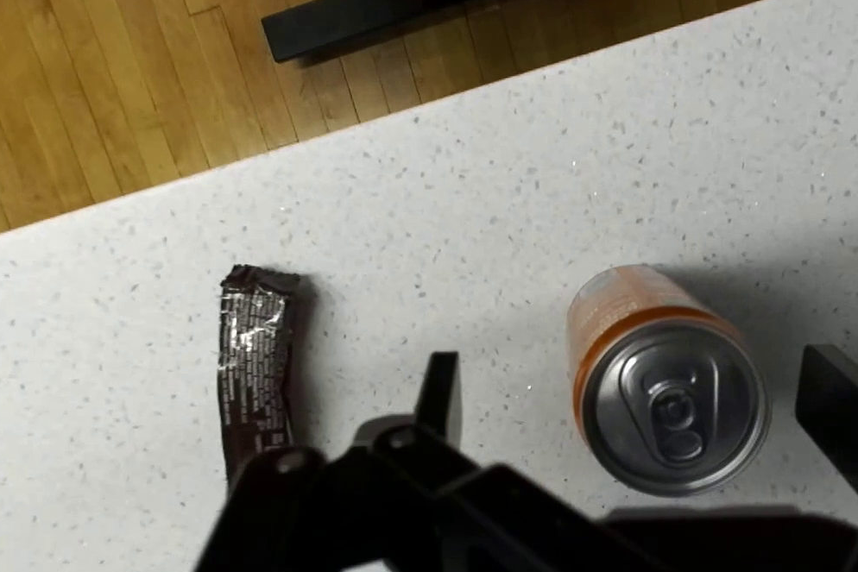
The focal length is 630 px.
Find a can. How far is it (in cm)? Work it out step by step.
Position in the image: (668, 389)
Endpoints: (576, 421), (741, 337)
Size in pixels = sqrt((741 - 576)^2 + (421 - 337)^2) = 185 px
True size: about 5.0 cm
Depth = focal length * true size / size in pixels = 630 * 5.0 / 185 = 17.0 cm
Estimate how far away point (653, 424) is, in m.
0.175
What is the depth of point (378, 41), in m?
1.084
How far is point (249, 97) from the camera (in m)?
1.120
